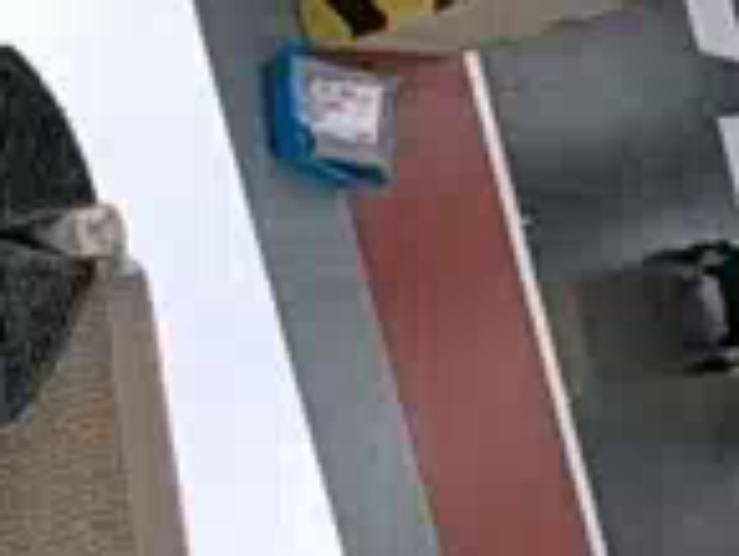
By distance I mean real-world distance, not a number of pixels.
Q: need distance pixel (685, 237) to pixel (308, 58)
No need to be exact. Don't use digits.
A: eleven feet
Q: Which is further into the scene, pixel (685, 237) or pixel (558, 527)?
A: pixel (685, 237)
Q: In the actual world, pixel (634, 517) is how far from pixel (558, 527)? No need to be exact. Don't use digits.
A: two feet
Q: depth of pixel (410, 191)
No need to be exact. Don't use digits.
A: eight feet
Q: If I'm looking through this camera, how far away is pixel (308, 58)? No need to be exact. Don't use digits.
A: seven feet
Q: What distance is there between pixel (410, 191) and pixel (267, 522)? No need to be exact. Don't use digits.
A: seven feet
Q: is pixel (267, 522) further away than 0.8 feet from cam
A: yes
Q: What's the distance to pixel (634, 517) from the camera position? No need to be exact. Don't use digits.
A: eleven feet
